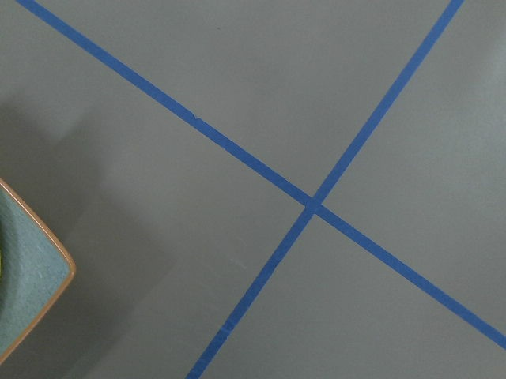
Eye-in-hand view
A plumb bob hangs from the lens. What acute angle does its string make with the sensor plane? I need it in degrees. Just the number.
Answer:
88
